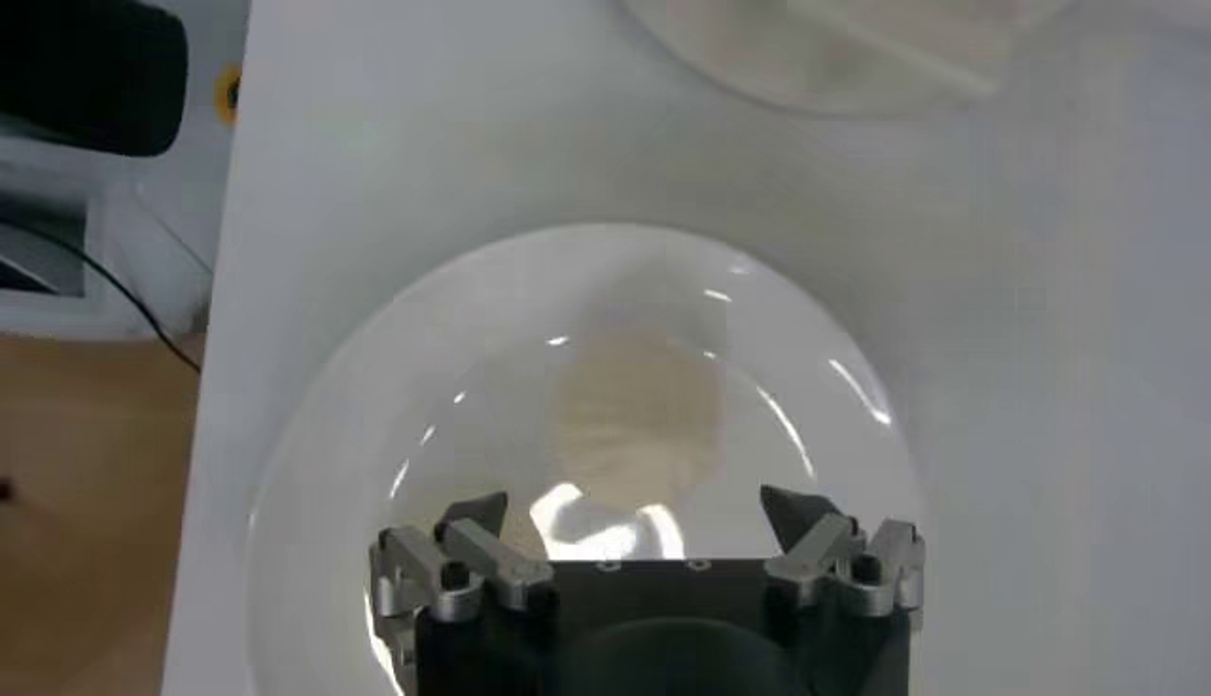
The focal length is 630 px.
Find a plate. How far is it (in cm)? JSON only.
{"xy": [602, 373], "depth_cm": 29.7}
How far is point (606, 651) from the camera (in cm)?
13.0
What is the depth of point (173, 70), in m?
0.702
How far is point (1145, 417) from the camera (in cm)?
37.2
